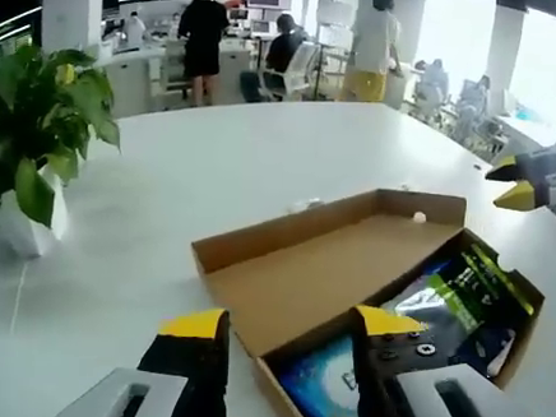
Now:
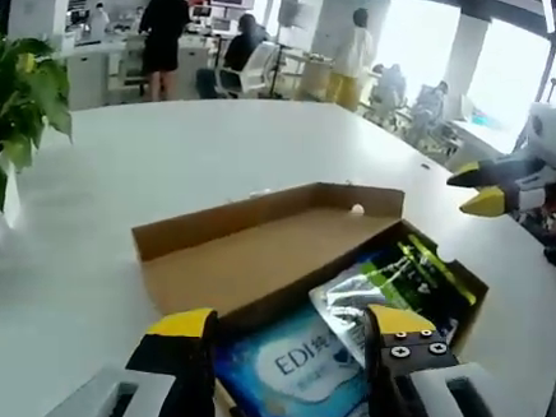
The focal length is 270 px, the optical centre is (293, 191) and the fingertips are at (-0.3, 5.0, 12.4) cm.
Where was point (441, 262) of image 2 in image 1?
[502, 272]
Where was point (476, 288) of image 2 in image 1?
[534, 298]
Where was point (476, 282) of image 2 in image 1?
[534, 292]
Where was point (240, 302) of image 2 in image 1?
[309, 317]
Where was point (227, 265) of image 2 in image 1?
[294, 280]
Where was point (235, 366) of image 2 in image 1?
[301, 381]
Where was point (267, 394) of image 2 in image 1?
[333, 411]
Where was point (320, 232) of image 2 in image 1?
[385, 243]
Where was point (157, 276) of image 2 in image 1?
[220, 289]
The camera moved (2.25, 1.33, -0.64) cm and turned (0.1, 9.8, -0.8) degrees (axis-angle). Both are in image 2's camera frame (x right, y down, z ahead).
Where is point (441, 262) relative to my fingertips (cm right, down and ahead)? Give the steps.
In image 1: (502, 272)
Lens distortion: too large to triangulate
Depth by eye ≈ 27.6 cm
Right of the camera ≈ 17.6 cm
Down from the camera ≈ 8.3 cm
From the fingertips = (right, down, depth) − fingertips = (17.6, 8.3, 27.6) − (-0.3, 5.0, 12.4) = (17.9, 3.3, 15.2) cm
If I closed now, would that point be between the fingertips? no
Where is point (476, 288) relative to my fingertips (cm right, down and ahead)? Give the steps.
In image 1: (534, 298)
Lens distortion: too large to triangulate
Depth by eye ≈ 25.2 cm
Right of the camera ≈ 21.9 cm
Down from the camera ≈ 11.6 cm
From the fingertips = (right, down, depth) − fingertips = (21.9, 11.6, 25.2) − (-0.3, 5.0, 12.4) = (22.2, 6.6, 12.8) cm
If I closed now, would that point be between the fingertips? no
